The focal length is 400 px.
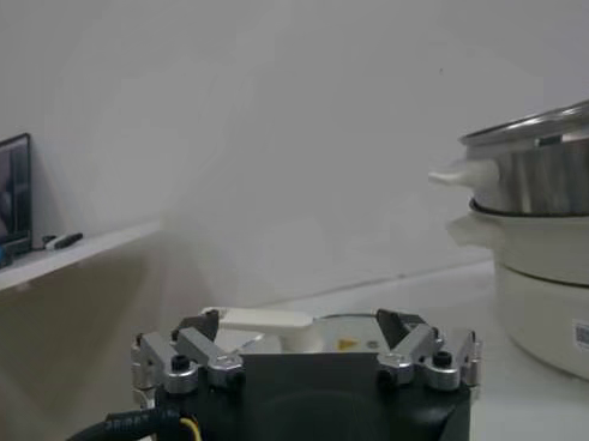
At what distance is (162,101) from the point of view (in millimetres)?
721

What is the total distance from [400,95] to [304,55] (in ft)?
0.577

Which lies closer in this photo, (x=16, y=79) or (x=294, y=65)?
(x=294, y=65)

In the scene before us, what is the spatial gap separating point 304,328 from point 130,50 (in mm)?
597

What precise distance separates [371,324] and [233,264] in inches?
12.24

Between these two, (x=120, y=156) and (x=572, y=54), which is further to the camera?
(x=120, y=156)

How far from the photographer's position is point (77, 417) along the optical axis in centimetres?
88.0

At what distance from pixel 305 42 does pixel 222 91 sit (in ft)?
0.548

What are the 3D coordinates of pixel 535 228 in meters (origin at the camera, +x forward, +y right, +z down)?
(0.319, 0.192, 0.006)

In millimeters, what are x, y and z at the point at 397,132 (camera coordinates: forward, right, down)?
(679, 175, -150)

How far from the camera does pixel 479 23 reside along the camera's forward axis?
633mm

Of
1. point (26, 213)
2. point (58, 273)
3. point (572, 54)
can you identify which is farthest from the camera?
point (58, 273)

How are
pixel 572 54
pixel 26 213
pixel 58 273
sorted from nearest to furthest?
pixel 572 54, pixel 26 213, pixel 58 273

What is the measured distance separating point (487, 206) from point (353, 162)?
347 mm

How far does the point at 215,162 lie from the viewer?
28.70 inches

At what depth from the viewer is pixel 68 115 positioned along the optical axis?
748mm

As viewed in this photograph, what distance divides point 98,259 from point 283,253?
0.386 meters

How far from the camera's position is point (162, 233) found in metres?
0.768

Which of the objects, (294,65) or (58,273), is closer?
(294,65)

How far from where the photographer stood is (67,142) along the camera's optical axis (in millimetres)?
758

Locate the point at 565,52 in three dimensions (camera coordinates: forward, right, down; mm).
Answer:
(625, 420, -261)

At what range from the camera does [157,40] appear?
0.703 meters

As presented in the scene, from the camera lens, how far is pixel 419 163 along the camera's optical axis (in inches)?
26.91
